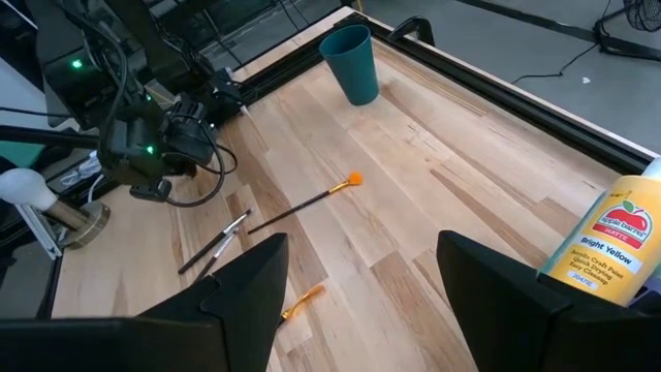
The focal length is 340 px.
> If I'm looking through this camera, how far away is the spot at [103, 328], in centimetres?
About 3.5 cm from the camera.
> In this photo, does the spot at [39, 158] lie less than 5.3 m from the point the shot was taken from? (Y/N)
Y
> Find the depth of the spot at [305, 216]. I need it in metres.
Estimated at 0.461 m.
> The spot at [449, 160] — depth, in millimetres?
435 mm, roughly.
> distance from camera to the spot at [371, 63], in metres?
It's about 0.525 m away.
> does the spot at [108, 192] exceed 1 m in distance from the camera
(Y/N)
N
